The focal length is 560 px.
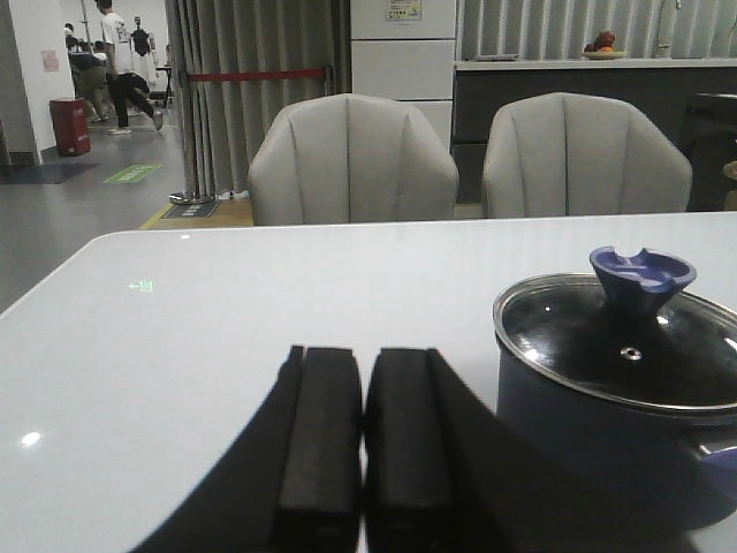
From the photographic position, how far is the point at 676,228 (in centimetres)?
89.0

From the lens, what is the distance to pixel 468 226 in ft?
2.992

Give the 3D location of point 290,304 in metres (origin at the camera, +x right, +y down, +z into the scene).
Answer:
(-0.088, 0.060, 0.628)

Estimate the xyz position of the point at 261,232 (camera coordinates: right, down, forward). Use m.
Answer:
(-0.169, -0.030, 0.887)

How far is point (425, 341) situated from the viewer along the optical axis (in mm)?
547

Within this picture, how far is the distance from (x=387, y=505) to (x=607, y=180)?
54.80 inches

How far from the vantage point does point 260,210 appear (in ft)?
4.117

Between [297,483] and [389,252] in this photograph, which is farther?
[389,252]

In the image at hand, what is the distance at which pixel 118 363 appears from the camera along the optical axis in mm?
511

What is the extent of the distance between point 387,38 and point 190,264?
2495 millimetres

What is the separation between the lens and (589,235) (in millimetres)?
862

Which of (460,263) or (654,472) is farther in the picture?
(460,263)

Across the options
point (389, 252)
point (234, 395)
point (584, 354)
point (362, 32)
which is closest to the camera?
point (584, 354)

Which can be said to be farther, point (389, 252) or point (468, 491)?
point (389, 252)

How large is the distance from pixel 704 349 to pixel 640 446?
77mm

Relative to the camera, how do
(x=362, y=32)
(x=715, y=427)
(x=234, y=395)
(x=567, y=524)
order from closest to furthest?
(x=567, y=524) < (x=715, y=427) < (x=234, y=395) < (x=362, y=32)

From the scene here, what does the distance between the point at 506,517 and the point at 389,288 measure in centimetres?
61.0

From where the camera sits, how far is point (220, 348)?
536mm

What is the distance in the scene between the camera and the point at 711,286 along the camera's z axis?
0.677 meters

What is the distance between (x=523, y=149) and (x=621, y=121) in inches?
9.45

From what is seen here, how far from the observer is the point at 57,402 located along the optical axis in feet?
1.491

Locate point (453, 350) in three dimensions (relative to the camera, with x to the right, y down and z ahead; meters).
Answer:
(0.078, 0.093, 0.528)

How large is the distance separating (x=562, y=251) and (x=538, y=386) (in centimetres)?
49.9
